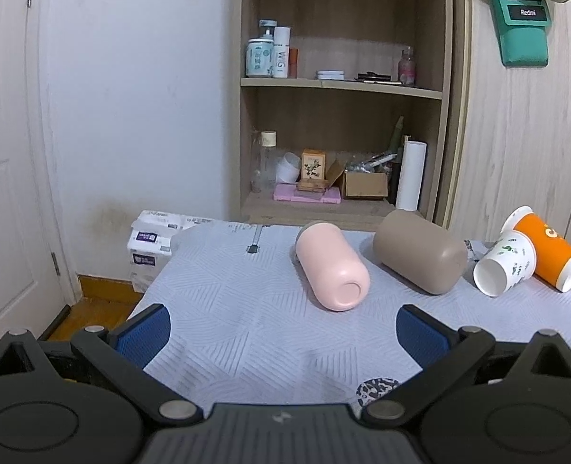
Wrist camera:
[INFO] closer to viewer the spot at (193, 166) vs the spot at (522, 120): The spot at (522, 120).
[INFO] deeper object, the spot at (502, 162) vs the spot at (151, 182): The spot at (151, 182).
[INFO] depth at the spot at (202, 28): 98 centimeters.
[INFO] camera-to-spot at (125, 42) distance: 101 centimeters.
[INFO] the spot at (64, 231) camera range: 130 centimeters.
